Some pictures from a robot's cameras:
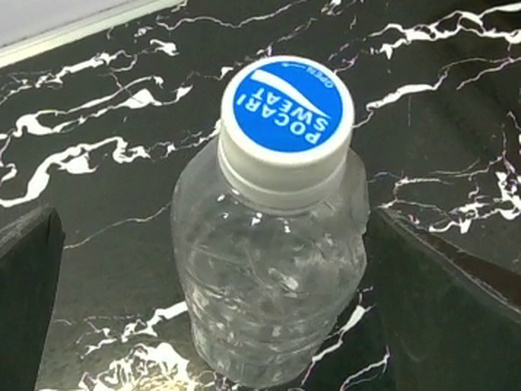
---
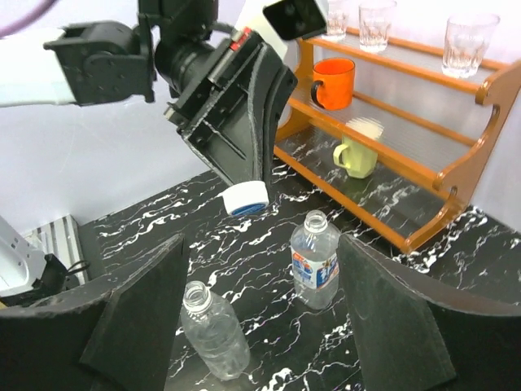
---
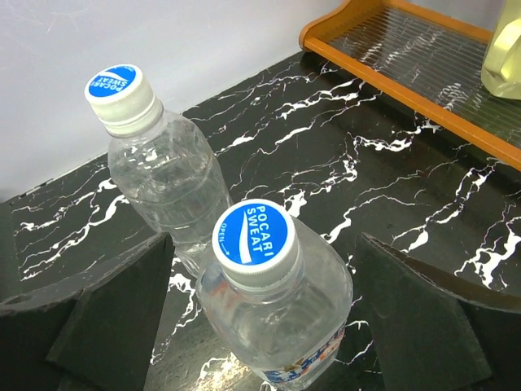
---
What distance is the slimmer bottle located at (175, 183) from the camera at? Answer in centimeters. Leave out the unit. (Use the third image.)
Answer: 18.7
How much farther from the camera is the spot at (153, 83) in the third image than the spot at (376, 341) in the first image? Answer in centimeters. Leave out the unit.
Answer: 17.2
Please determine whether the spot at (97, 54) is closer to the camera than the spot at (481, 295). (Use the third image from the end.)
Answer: No
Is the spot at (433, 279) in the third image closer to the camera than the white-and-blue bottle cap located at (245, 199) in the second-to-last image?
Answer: Yes
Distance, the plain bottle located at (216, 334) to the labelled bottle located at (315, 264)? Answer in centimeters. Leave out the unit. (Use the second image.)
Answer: 16.0
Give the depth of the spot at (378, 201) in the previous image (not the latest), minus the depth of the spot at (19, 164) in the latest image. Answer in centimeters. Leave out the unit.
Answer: 24.3
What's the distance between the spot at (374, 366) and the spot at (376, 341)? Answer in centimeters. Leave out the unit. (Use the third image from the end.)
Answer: 1.3
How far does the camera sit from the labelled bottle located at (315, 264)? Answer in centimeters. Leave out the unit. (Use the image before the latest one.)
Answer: 44.2
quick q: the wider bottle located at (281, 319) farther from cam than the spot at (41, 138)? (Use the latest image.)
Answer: No
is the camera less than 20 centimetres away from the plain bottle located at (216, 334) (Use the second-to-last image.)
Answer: No
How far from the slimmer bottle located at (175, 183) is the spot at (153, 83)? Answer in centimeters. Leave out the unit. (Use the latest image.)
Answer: 36.2
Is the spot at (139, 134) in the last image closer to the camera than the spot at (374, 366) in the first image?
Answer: Yes
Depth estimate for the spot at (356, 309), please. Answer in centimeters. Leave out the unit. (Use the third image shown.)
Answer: 27.7
